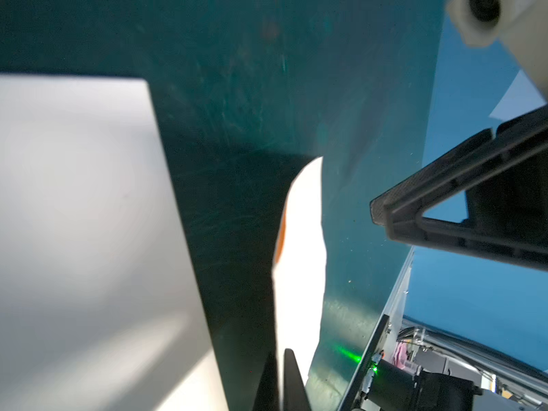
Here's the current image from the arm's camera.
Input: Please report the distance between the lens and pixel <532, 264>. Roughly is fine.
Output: Estimated at 10 centimetres.
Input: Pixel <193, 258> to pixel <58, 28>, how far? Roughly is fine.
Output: About 6 centimetres apart.
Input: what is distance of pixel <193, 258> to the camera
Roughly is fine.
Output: Depth: 8 centimetres.
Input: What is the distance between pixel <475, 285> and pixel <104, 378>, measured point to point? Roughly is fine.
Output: My estimate is 64 centimetres.
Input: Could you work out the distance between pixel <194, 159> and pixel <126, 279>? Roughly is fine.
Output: That's roughly 4 centimetres.
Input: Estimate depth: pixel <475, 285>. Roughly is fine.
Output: It's about 47 centimetres away.
